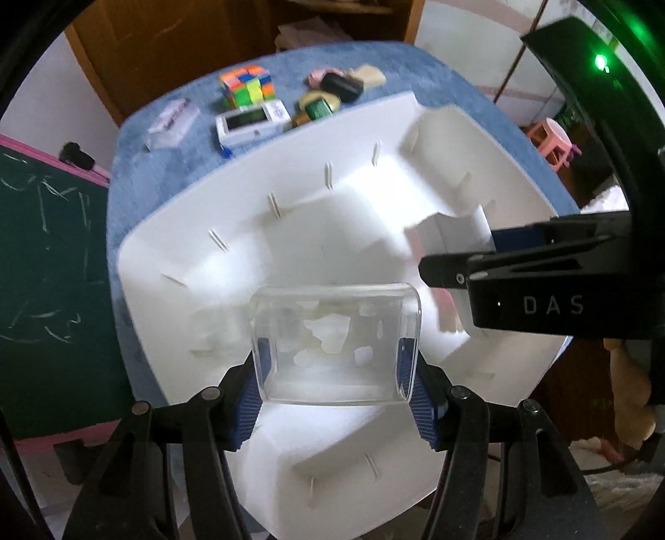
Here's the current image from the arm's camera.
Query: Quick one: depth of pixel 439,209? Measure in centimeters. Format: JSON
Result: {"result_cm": 24.5}
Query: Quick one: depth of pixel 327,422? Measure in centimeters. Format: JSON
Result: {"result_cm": 18.6}
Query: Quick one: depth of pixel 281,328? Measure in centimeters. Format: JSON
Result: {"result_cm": 9.4}
